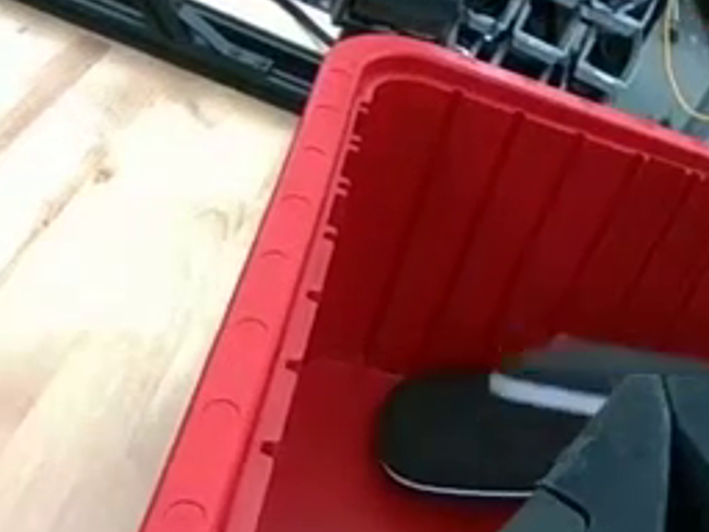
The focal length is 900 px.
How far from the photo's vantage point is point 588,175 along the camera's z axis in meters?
0.442

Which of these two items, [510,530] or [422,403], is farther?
[422,403]

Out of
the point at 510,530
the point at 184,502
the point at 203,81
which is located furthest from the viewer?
the point at 203,81

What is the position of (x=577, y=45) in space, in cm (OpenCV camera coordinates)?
(58.2, -58.0, 227.3)

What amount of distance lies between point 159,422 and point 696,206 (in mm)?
297

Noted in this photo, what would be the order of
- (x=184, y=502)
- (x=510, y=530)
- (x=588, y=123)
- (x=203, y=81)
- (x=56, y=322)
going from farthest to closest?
(x=203, y=81) → (x=56, y=322) → (x=588, y=123) → (x=184, y=502) → (x=510, y=530)

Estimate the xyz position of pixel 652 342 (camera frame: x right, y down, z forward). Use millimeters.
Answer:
(173, 45, 501)

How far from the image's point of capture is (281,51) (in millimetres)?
752

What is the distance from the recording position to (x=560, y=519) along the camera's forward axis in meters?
0.066

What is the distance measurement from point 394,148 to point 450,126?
30 mm

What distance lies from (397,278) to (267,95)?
0.272m

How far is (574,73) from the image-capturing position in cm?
231.9

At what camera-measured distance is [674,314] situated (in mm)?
486

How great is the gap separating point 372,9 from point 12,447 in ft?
1.235

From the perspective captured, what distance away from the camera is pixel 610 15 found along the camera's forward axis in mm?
2177

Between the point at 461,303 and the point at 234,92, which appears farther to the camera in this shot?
the point at 234,92

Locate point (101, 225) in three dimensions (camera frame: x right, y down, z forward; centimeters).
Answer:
(-14.4, -2.4, 57.6)

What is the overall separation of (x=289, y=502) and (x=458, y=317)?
0.134 m

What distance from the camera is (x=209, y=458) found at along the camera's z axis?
0.234 m

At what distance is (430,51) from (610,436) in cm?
36.1

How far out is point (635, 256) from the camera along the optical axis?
467 millimetres

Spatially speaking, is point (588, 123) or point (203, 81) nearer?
point (588, 123)

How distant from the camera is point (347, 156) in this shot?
1.196 ft
